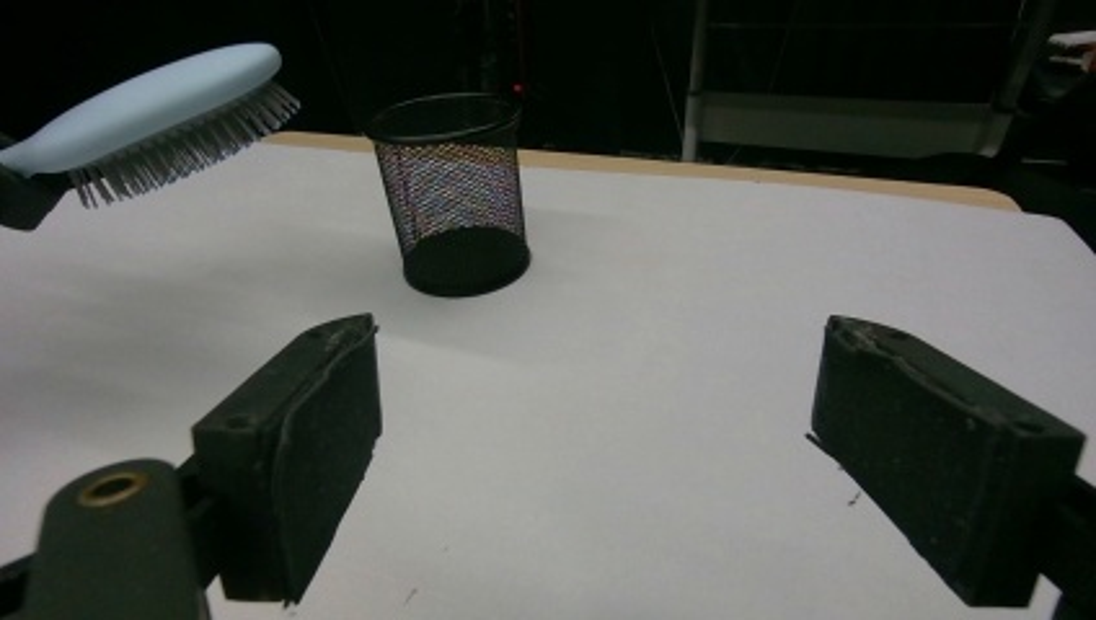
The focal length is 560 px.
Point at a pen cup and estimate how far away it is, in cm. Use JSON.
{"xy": [432, 179], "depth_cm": 29.7}
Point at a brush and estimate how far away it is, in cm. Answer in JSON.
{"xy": [177, 120], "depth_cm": 25.1}
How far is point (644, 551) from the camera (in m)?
0.198
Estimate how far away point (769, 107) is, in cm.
162.8
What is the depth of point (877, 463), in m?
0.084
